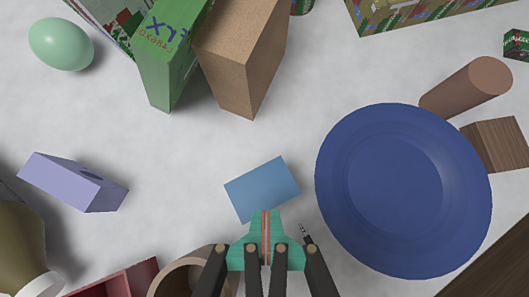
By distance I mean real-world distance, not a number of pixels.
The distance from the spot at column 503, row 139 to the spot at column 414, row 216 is 0.12 metres.
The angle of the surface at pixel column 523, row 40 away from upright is 90 degrees.
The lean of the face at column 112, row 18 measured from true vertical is 0 degrees.
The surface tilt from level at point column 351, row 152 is 23 degrees.
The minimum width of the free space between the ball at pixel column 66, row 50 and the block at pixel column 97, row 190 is 0.10 metres.
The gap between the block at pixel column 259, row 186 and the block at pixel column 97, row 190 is 0.11 metres.
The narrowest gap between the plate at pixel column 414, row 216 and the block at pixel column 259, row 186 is 0.02 metres.
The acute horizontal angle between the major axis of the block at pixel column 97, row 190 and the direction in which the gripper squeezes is 25 degrees.
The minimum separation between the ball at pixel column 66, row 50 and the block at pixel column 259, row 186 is 0.22 metres.
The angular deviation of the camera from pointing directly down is 14 degrees.
